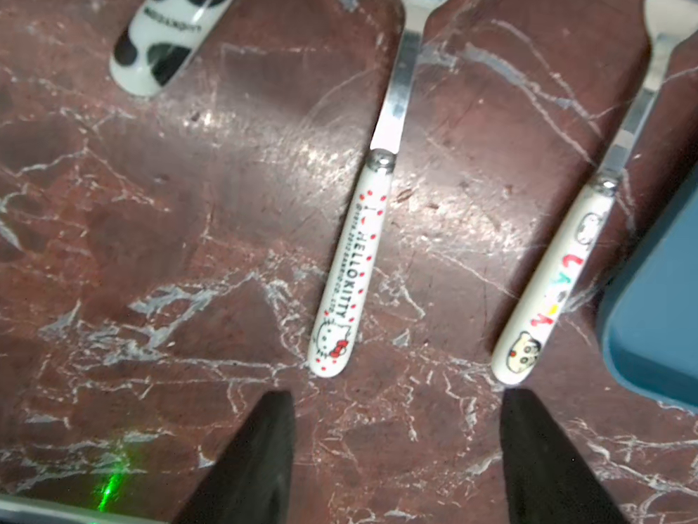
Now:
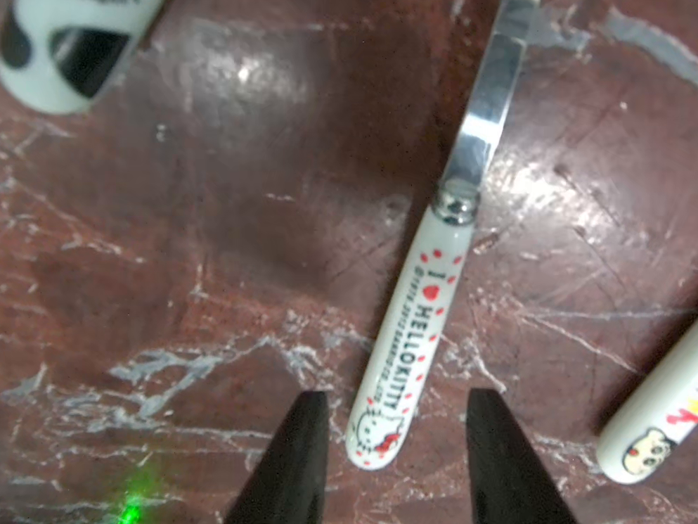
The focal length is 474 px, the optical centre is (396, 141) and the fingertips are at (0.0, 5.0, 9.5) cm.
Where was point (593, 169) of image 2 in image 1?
[467, 142]
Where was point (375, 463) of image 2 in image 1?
[330, 369]
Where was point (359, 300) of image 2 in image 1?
[319, 241]
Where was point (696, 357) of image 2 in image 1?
[546, 276]
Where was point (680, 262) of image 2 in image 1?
[530, 208]
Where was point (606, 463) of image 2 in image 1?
[497, 369]
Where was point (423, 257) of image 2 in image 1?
[361, 196]
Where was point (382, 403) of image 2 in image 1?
[334, 313]
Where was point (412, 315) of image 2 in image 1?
[355, 239]
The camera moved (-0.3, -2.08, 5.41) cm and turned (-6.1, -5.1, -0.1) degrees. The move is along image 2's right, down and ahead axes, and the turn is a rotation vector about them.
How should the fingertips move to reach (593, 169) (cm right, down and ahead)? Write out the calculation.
In image 1: (467, 142)
Lens distortion: small
Corrected for the turn = (467, 142) rotated by (6.1, 5.1, 0.1) degrees = (511, 91)
Parallax in x = 511 - 593 = -82 px
Pixels from centre = 511 - 396 = 115 px
Depth = (focal length · move right - pixels from centre · move ahead) / parallax = (474 · (-0.3) - 115 · 5.41) / (-82) = (-142.2 - 622.15) / (-82) = -764.35 / (-82) = 9.3 cm
Right of the camera = (x - centre x) · depth / focal length = (593 - 396) · 9.3 / 474 = 3.9 cm
Down from the camera = (y - centre y) · depth / focal length = (169 - 141) · 9.3 / 474 = 0.5 cm
From the fingertips = (right, down, depth) - fingertips = (3.9, 0.5, 9.3) - (0.0, 5.0, 9.5) = (3.9, -4.5, -0.2) cm
Between the fingers? no
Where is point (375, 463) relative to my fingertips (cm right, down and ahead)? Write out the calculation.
In image 1: (330, 369)
Lens distortion: small
Corrected for the turn = (330, 369) rotated by (6.1, 5.1, 0.1) degrees = (374, 308)
Parallax in y = 308 - 463 = -155 px
Pixels from centre = 308 - 141 = 167 px
Depth = (focal length · move down - pixels from centre · move ahead) / parallax = (474 · (-2.08) - 167 · 5.41) / (-155) = (-985.92 - 903.47) / (-155) = -1889.39 / (-155) = 12.2 cm
Right of the camera ≈ -0.5 cm
Down from the camera ≈ 7.8 cm
From the fingertips = (right, down, depth) - fingertips = (-0.5, 7.8, 12.2) - (0.0, 5.0, 9.5) = (-0.5, 2.8, 2.7) cm
Between the fingers? no
